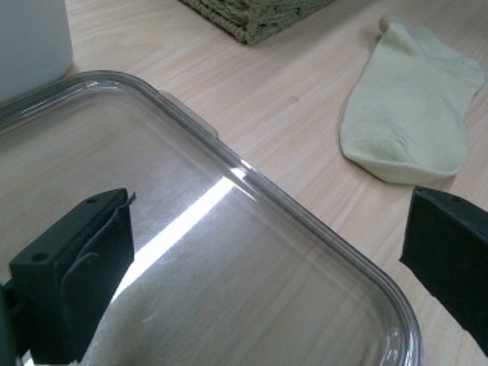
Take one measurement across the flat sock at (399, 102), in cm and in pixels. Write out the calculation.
True size ~ 8.1 cm
Edges: (355, 83), (466, 131)
Size in pixels = sqrt((466 - 355)**2 + (131 - 83)**2) = 121 px
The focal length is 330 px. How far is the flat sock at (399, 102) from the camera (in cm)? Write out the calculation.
Distance from the camera = focal length * true size / size in pixels = 330 * 8.1 / 121 = 22.1 cm
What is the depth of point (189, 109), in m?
0.18
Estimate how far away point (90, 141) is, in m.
0.16
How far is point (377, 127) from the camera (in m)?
0.20
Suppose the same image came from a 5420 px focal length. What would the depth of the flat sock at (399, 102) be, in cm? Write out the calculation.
Distance from the camera = focal length * true size / size in pixels = 5420 * 8.1 / 121 = 362.8 cm
